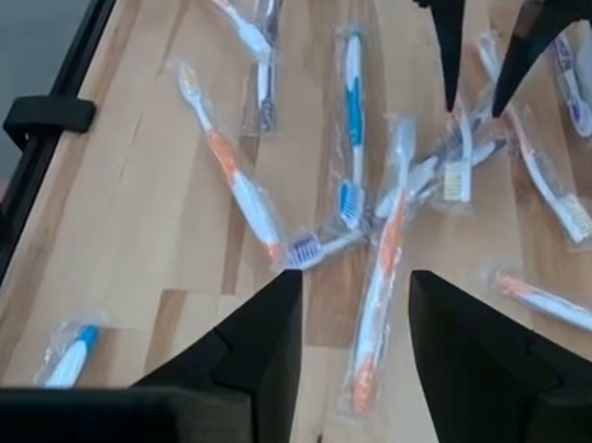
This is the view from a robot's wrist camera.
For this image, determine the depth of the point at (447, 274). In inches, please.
The depth is 11.9 inches.
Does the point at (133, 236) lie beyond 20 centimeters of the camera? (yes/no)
yes
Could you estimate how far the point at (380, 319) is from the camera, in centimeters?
Estimated at 28.6 centimeters.
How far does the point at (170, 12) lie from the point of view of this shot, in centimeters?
Around 41.0 centimeters.
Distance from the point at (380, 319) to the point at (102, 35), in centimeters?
It's about 31.4 centimeters.
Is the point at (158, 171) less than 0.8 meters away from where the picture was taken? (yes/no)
yes
